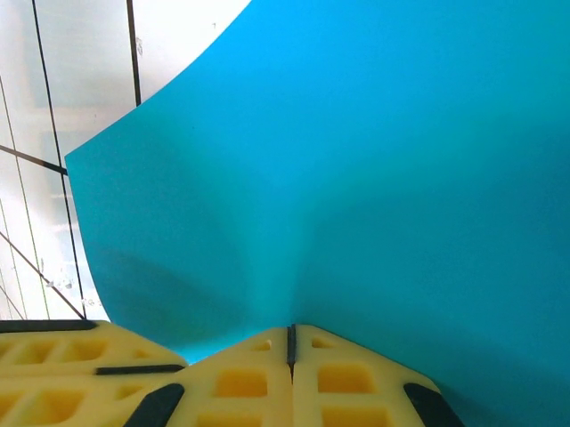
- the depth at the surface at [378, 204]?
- 70 millimetres
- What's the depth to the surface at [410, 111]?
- 62 millimetres
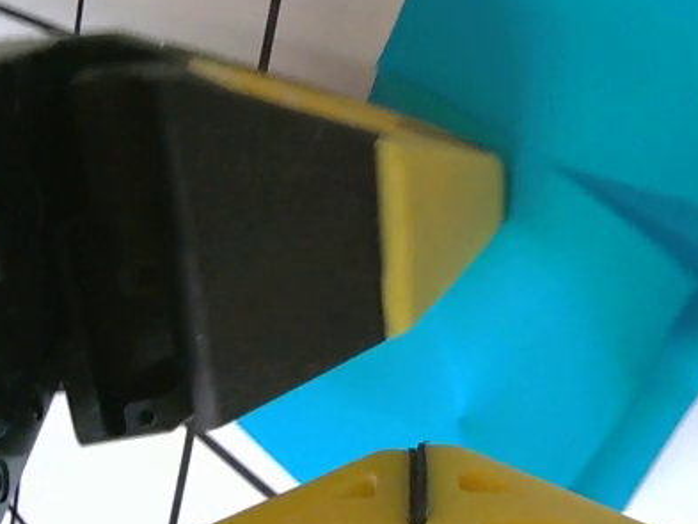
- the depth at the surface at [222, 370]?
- 117 millimetres
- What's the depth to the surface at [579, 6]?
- 129 millimetres
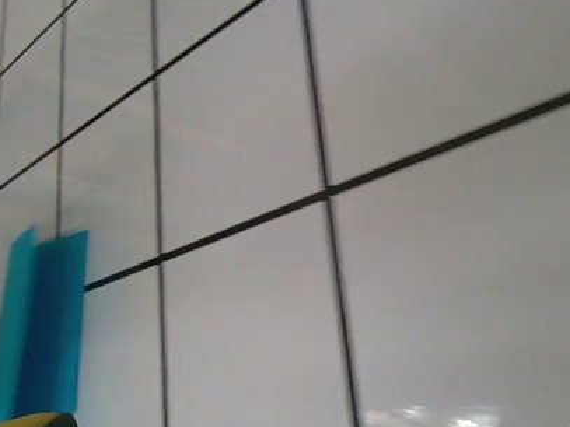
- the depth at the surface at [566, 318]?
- 138 millimetres
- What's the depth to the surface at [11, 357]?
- 343 millimetres
